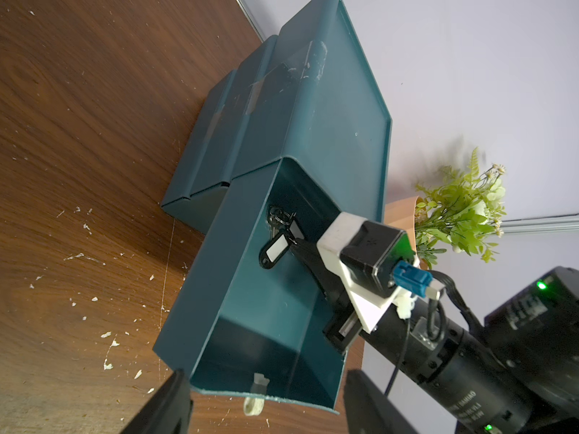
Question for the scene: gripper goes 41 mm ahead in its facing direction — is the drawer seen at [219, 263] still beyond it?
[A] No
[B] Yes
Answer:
[B]
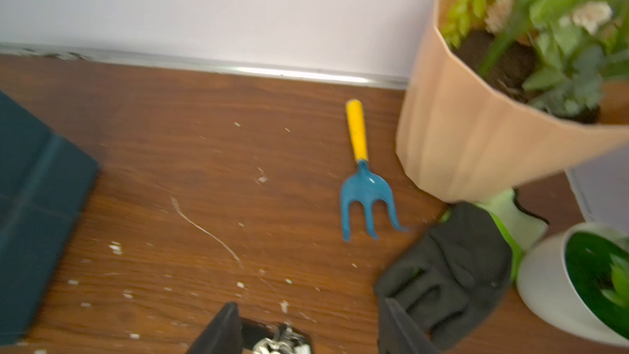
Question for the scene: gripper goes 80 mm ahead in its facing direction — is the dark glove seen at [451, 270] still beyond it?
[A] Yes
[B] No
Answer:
[A]
